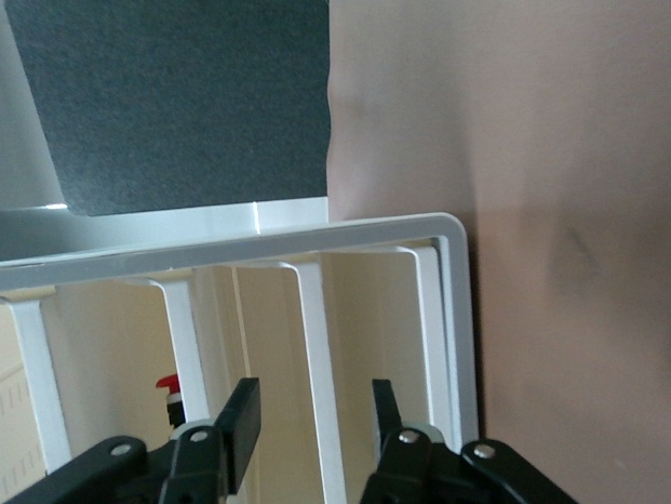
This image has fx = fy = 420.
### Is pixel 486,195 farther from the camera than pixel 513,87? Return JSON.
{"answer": true}

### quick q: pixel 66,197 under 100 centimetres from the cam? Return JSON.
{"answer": false}

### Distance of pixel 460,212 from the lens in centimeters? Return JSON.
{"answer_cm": 24.3}

